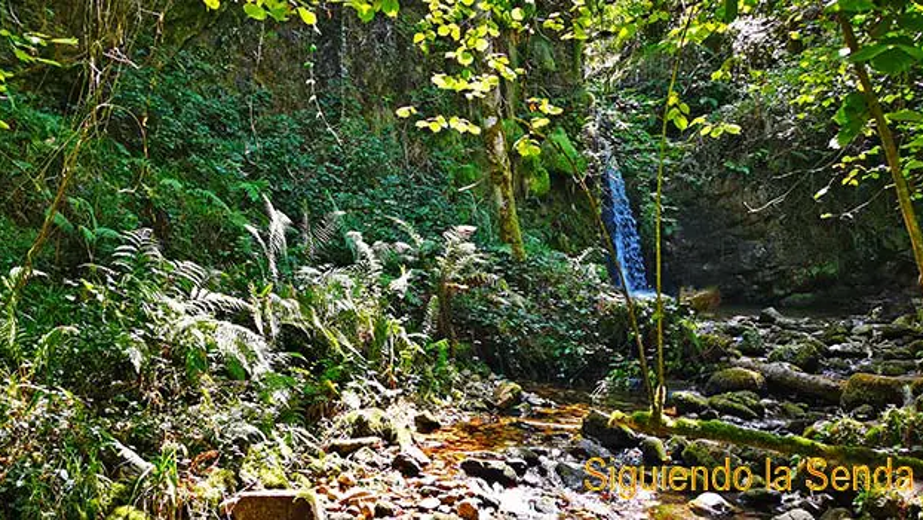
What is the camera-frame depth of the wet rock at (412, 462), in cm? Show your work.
Opposite edges: (397, 451), (423, 471)
Physical size across the line of sight ≈ 22.5 cm
Apparent size = √((423 − 397)² + (471 − 451)²) = 33 px
Focal length ≈ 580 px
Depth = focal length × physical size ÷ apparent size = 580 × 22.5 ÷ 33 = 395.5 cm
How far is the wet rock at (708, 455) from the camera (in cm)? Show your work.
Opposite edges: (681, 452), (730, 455)
Physical size across the line of sight ≈ 36.3 cm
Apparent size = √((730 − 681)² + (455 − 452)²) = 49 px
Depth = focal length × physical size ÷ apparent size = 580 × 36.3 ÷ 49 = 429.7 cm
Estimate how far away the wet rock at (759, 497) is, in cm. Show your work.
Opposite edges: (737, 498), (782, 498)
Physical size across the line of sight ≈ 28.7 cm
Apparent size = 782 − 737 = 45 px
Depth = focal length × physical size ÷ apparent size = 580 × 28.7 ÷ 45 = 369.9 cm
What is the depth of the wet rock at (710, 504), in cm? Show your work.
Opposite edges: (688, 501), (734, 512)
Physical size across the line of sight ≈ 29.4 cm
Apparent size = √((734 − 688)² + (512 − 501)²) = 47 px
Depth = focal length × physical size ÷ apparent size = 580 × 29.4 ÷ 47 = 362.8 cm
